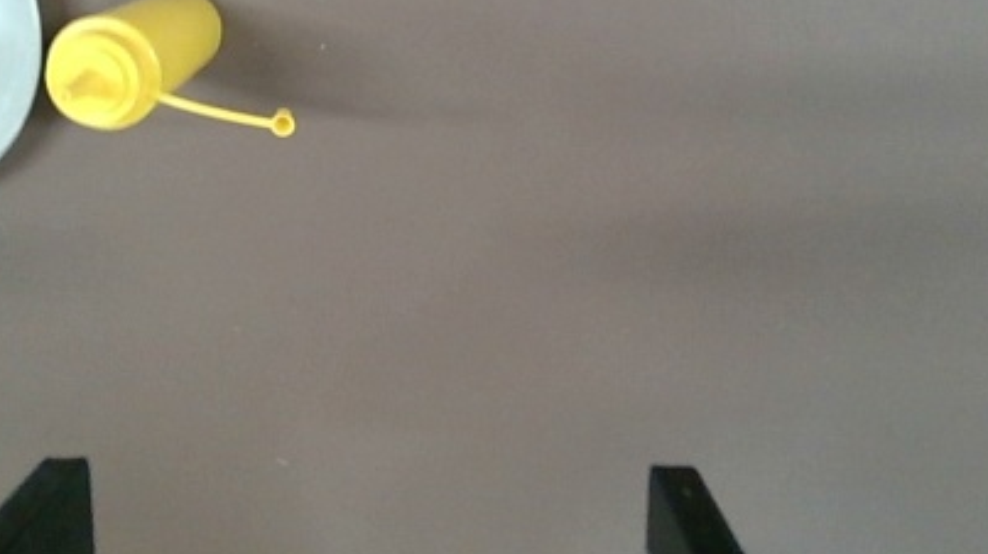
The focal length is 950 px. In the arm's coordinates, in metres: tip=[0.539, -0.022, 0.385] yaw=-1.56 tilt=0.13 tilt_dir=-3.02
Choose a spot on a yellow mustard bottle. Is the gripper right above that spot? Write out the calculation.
Yellow mustard bottle: pixel (133, 57)
Where the gripper would land: (403, 79)
Gap right in the image ≈ -0.110 m
Gap up in the image ≈ 0.036 m
Image right, in the arm's axes = (cos(yaw), sin(yaw)) = (cos(-1.56), sin(-1.56)) = (0.011, -1.000)
Image up, in the arm's axes = (-sin(yaw), cos(yaw)) = (1.000, 0.011)
Move = gap right · image right + gap up · image up = -0.110 · (0.011, -1.000) + 0.036 · (1.000, 0.011) = (0.035, 0.110) m
New position = tip + move = (0.539, -0.022) + (0.035, 0.110) = (0.574, 0.088) m
Distance to move = √(0.035² + 0.110²) = 0.115 m
Lined up (within 0.02 m)? 0.115 ≥ 0.02, so no
